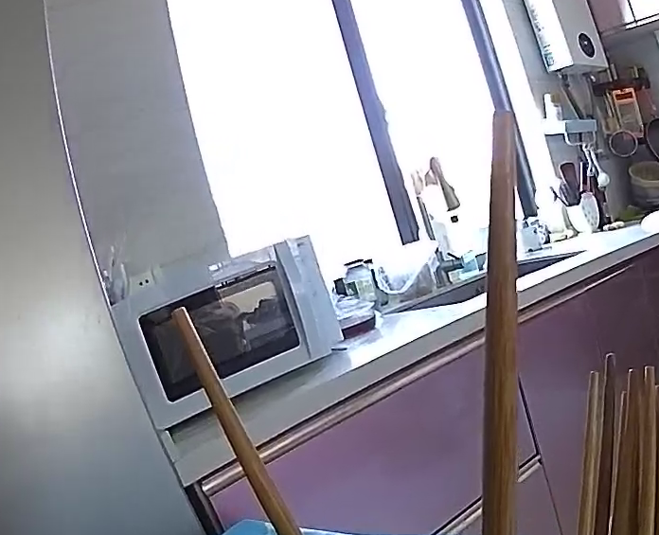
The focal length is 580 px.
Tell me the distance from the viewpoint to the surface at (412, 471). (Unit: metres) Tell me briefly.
1.02 meters, roughly.
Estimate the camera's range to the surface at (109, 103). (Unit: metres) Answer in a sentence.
It's about 1.40 meters away.
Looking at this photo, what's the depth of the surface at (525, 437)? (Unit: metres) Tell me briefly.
1.20 meters or so.
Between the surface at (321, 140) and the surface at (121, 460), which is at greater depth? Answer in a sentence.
I'd go with the surface at (321, 140).
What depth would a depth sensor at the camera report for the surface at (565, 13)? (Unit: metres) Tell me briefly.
Estimated at 2.33 meters.
